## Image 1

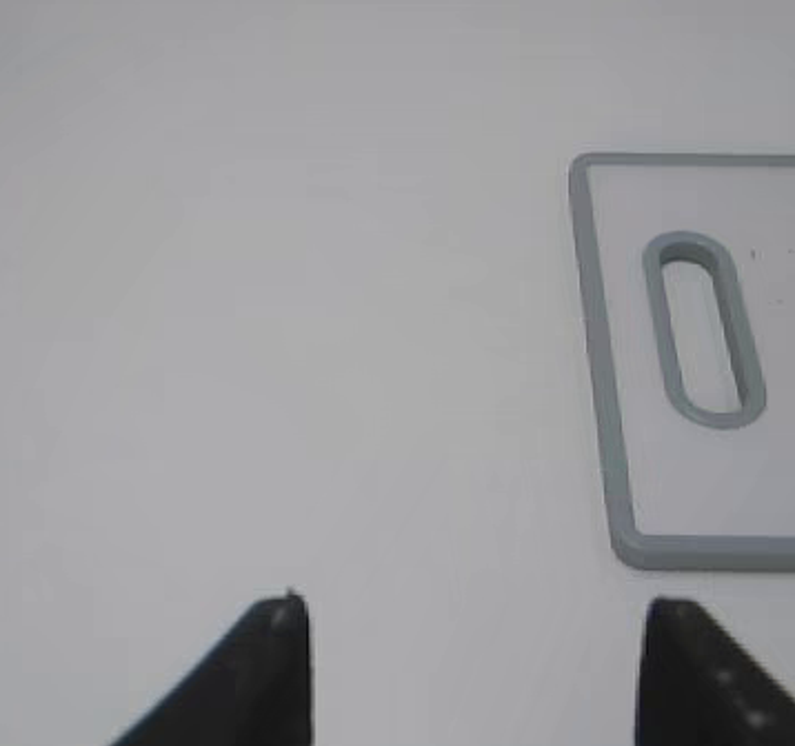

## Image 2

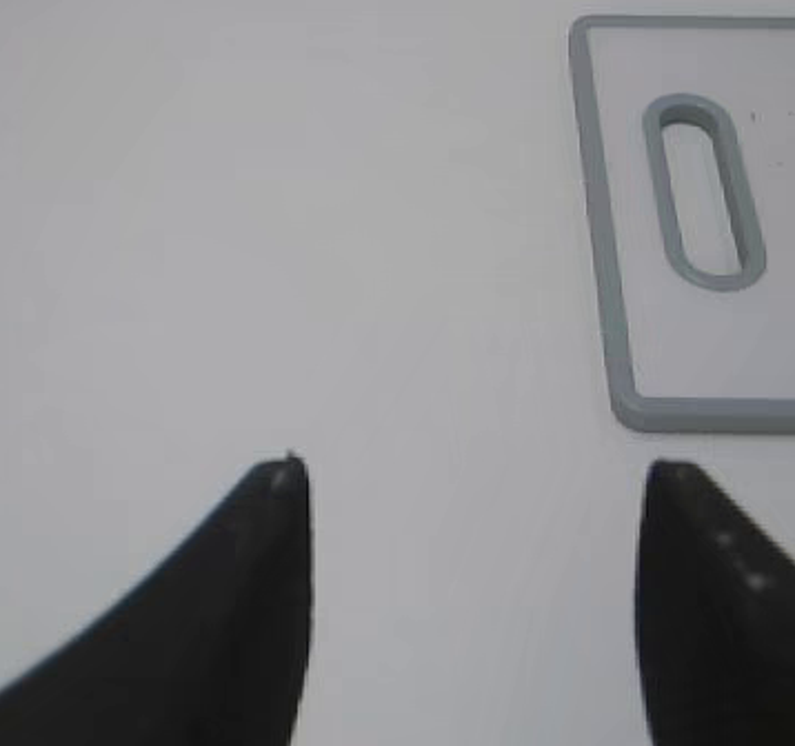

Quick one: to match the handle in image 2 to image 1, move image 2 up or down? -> down
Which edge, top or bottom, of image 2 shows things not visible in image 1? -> bottom
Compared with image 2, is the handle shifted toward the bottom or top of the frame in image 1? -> bottom
